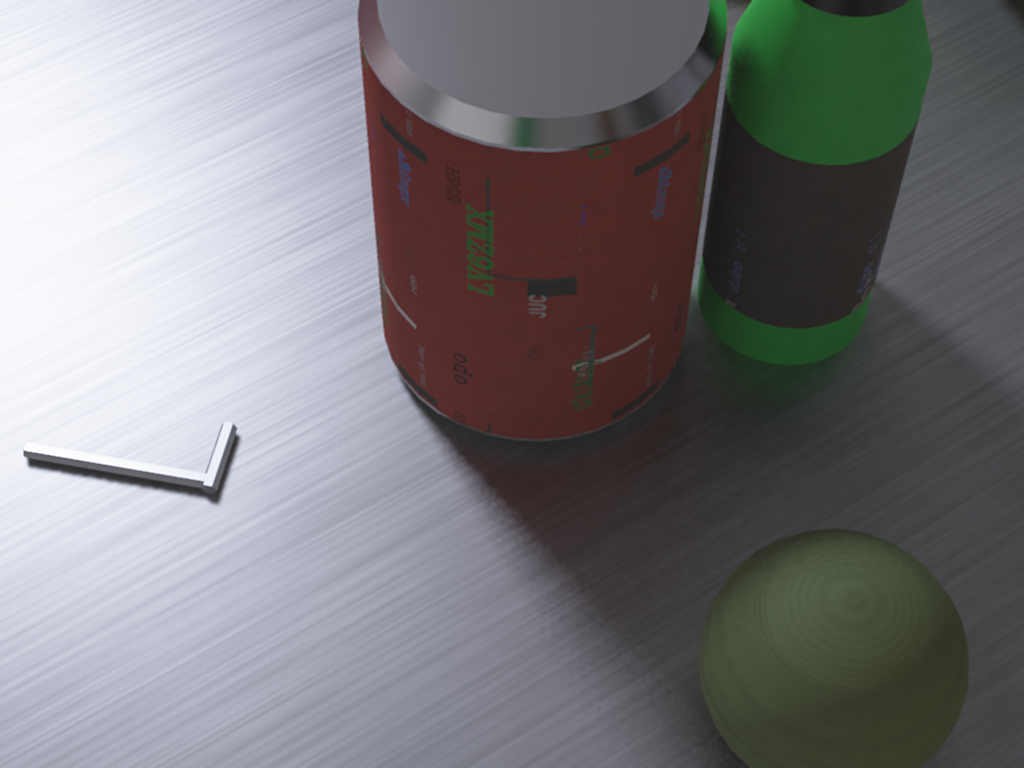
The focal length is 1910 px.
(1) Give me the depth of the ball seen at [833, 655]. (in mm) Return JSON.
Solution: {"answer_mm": 362}
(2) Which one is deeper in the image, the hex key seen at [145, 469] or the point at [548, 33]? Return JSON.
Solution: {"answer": "hex key seen at [145, 469]"}
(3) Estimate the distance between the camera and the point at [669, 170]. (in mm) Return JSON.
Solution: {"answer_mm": 382}
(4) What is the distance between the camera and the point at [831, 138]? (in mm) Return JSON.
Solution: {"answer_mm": 396}
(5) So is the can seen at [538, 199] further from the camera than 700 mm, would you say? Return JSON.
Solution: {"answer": false}
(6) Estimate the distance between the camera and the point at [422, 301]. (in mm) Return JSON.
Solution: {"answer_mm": 417}
